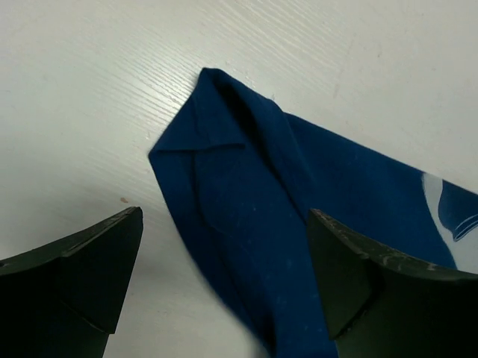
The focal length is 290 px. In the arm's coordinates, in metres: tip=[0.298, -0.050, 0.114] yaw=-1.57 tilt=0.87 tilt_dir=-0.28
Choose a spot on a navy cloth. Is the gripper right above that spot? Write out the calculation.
Navy cloth: pixel (243, 168)
Going straight down, the gripper lands at: (190, 194)
Offset right in the image ≈ 0.045 m
Offset up in the image ≈ 0.022 m
Image right, in the arm's axes = (cos(yaw), sin(yaw)) = (cos(-1.57), sin(-1.57)) = (0.001, -1.000)
Image up, in the arm's axes = (-sin(yaw), cos(yaw)) = (1.000, 0.001)
Move = offset right · image right + offset up · image up = 0.045 · (0.001, -1.000) + 0.022 · (1.000, 0.001) = (0.022, -0.045) m
Goal = tip + move = (0.298, -0.050) + (0.022, -0.045) = (0.320, -0.095) m
Distance to move = √(0.022² + (-0.045)²) = 0.050 m
Lined up (within 0.02 m)? 0.050 ≥ 0.02, so no
